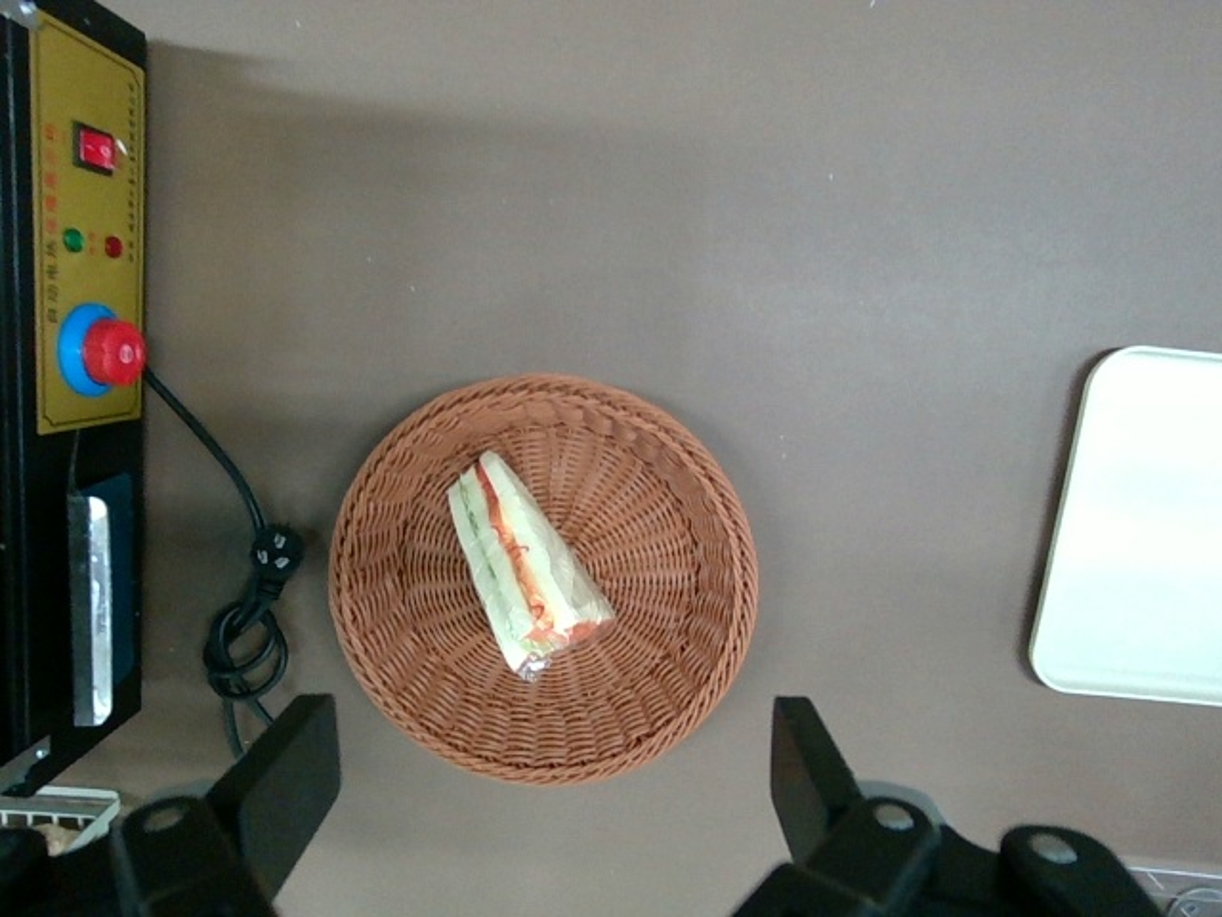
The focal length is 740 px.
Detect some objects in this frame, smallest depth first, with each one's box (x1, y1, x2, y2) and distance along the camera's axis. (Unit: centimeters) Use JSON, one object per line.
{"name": "black yellow control box", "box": [0, 0, 147, 793], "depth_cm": 43.3}
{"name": "wrapped sandwich", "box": [449, 451, 615, 680], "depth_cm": 45.2}
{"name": "black power cord", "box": [143, 369, 304, 758], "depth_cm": 53.7}
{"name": "brown wicker basket", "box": [330, 374, 758, 783], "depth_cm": 54.6}
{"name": "white tray", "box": [1031, 348, 1222, 705], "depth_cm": 56.5}
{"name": "white plastic crate", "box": [0, 787, 120, 852], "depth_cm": 58.3}

